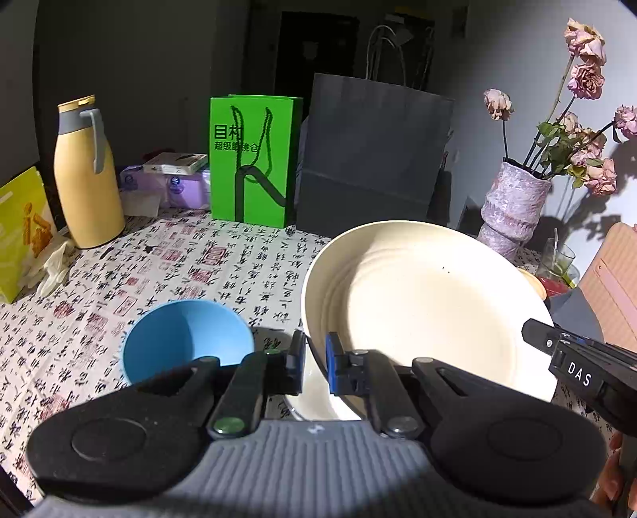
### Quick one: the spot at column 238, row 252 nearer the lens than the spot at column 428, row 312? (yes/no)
No

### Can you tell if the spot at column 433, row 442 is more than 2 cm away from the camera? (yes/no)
Yes

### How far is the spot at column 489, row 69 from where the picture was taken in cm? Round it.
Somewhere near 123 cm.

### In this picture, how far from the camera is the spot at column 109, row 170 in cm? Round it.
Around 48 cm.

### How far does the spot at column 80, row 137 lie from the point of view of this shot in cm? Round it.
About 39 cm.

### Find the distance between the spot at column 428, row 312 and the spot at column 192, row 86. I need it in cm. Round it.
I'd say 292 cm.

